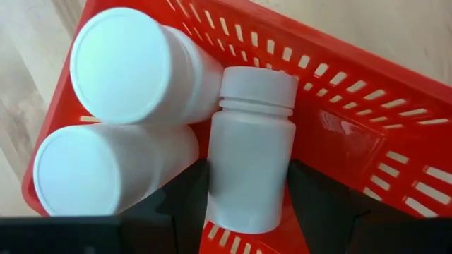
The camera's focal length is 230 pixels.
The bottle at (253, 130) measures 4 cm across.
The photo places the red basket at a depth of 14 cm.
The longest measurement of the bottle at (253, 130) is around 7 cm.
